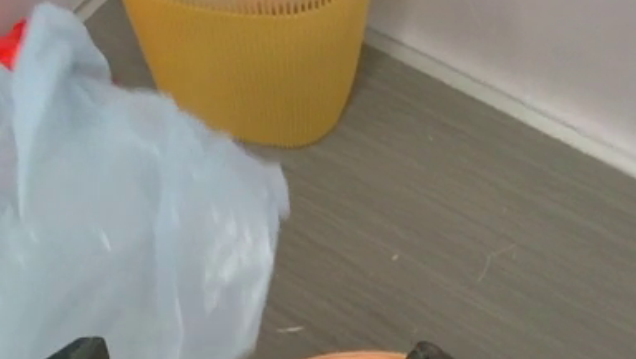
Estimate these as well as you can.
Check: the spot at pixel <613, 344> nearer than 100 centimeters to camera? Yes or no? Yes.
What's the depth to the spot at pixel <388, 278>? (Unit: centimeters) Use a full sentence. The camera is separated from the spot at pixel <388, 278> by 67.8 centimeters.
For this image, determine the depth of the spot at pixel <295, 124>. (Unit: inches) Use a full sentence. The distance from the camera to the spot at pixel <295, 124> is 28.6 inches.
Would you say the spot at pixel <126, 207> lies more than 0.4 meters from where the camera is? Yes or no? No.
